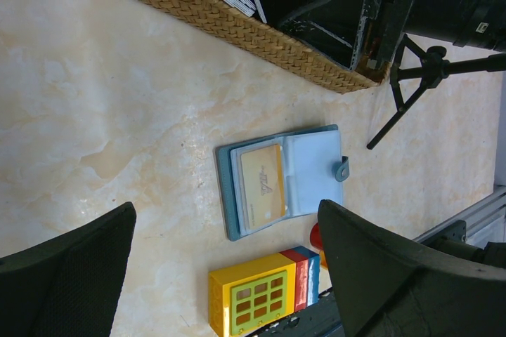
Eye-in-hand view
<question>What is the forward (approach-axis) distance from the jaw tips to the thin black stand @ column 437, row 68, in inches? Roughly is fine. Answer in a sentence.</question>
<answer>Along where the gripper points, the separation between its tips and the thin black stand @ column 437, row 68 is 10 in.</answer>
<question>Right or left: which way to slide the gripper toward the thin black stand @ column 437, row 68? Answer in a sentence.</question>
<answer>Horizontally, the thin black stand @ column 437, row 68 is offset from the gripper to the right.</answer>
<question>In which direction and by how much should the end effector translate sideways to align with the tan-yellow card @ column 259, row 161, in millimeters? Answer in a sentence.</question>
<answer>The left-right offset of the tan-yellow card @ column 259, row 161 with respect to the end effector is 33 mm to the right.</answer>
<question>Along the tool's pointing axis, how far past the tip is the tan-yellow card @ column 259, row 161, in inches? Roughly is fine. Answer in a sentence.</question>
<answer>The remaining forward travel before the fingers are even with the tan-yellow card @ column 259, row 161 is 5 in.</answer>
